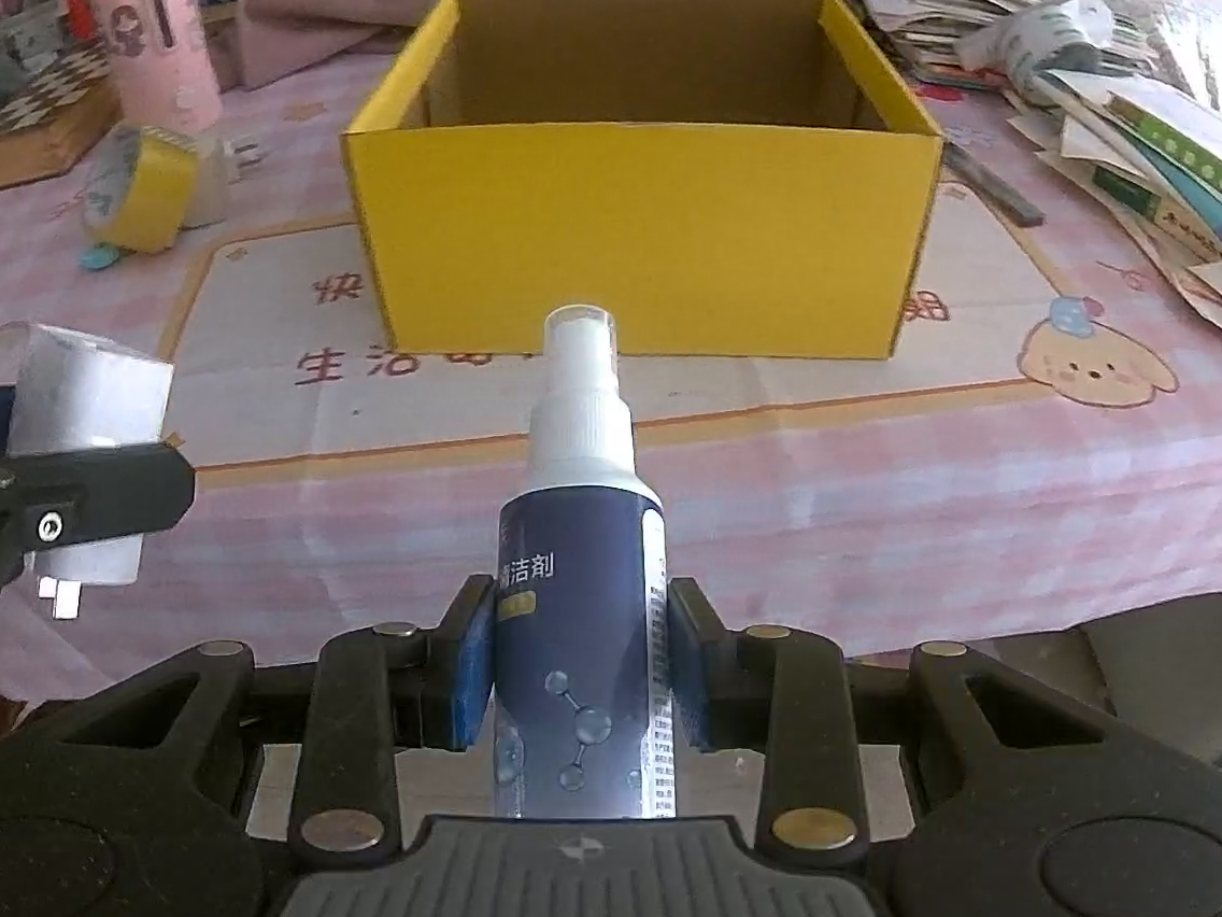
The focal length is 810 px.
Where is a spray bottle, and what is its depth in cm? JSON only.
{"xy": [583, 540], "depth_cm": 13.5}
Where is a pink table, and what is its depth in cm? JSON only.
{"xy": [927, 465], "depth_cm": 32.6}
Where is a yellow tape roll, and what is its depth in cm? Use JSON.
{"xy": [147, 191], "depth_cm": 42.3}
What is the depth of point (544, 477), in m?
0.146
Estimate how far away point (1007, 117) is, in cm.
57.5
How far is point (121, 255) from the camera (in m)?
0.474
